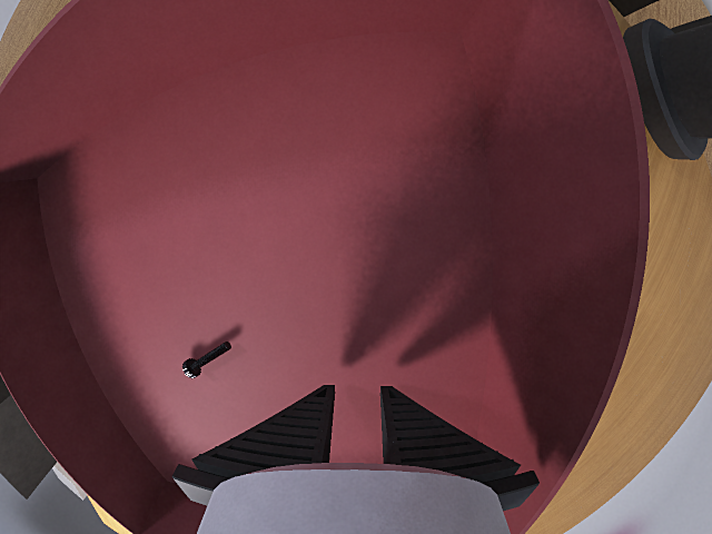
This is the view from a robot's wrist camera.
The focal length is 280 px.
(1) depth check: the spot at column 414, row 378 vs the spot at column 438, row 208, which is farther
Solution: The spot at column 414, row 378.
(2) What's the depth to the spot at column 666, row 191 in centimeters? No need to be exact.
Solution: 9 cm.
(3) Looking at this photo, what's the depth of the bolt @ column 194, row 366 in centimeters? No need to be exact.
Solution: 11 cm.
